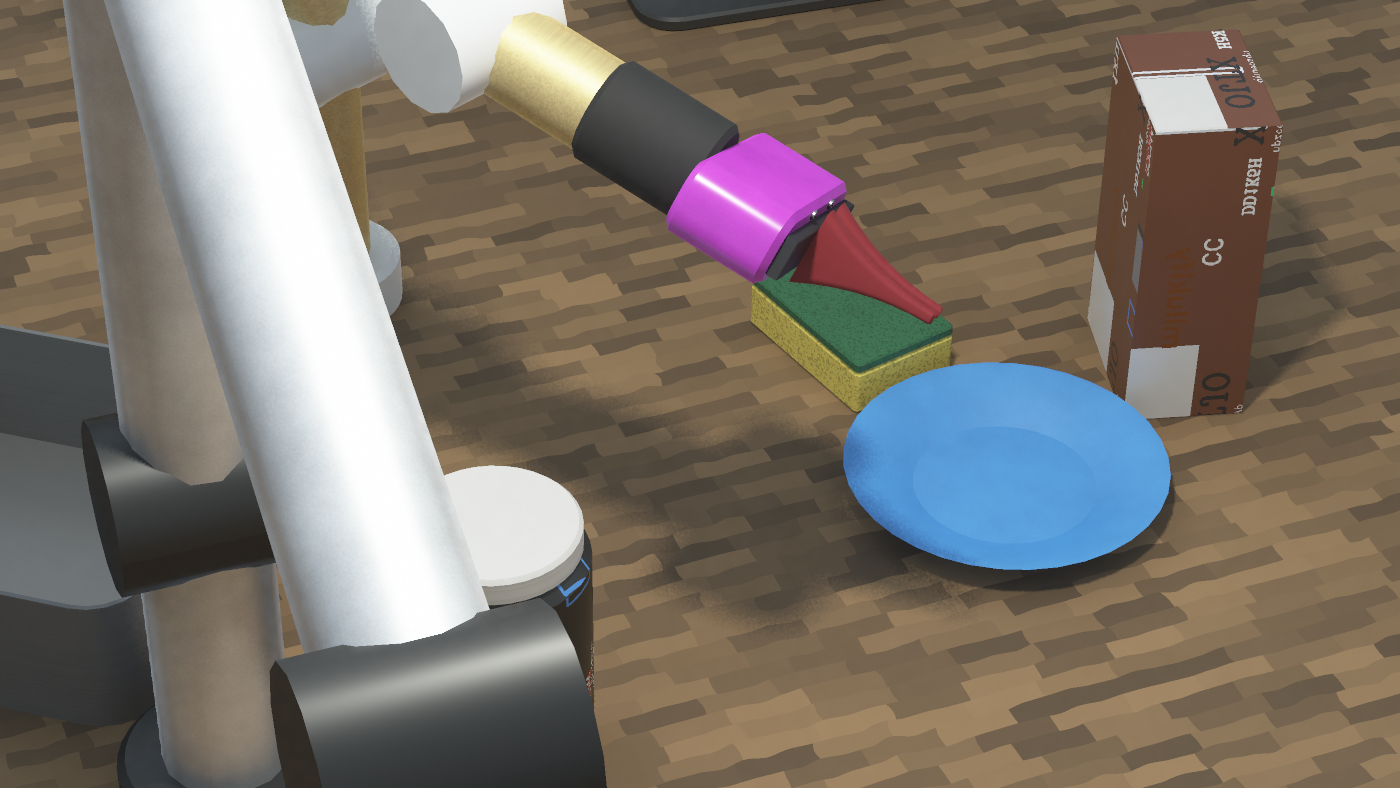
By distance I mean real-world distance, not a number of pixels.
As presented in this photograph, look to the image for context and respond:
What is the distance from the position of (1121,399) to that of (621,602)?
0.299 meters

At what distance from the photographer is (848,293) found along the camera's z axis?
177.4cm

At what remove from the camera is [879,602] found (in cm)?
162.7

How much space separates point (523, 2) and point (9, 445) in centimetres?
42.7

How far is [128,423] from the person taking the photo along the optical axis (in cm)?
135.0

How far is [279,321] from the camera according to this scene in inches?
40.66

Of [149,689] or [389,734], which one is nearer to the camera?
[389,734]

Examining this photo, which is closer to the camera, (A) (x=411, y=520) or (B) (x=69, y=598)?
(A) (x=411, y=520)

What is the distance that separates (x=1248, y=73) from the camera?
1.671m

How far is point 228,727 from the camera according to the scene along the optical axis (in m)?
1.443

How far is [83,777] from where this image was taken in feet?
5.002

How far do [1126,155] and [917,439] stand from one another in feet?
0.603

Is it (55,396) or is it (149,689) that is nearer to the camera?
(149,689)

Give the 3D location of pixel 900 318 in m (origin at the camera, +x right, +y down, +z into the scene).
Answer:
(0.108, -0.041, 1.757)

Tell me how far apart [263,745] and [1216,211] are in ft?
1.838

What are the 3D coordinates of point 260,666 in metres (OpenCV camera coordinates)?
(-0.193, 0.120, 1.433)

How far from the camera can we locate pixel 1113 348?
1753 millimetres
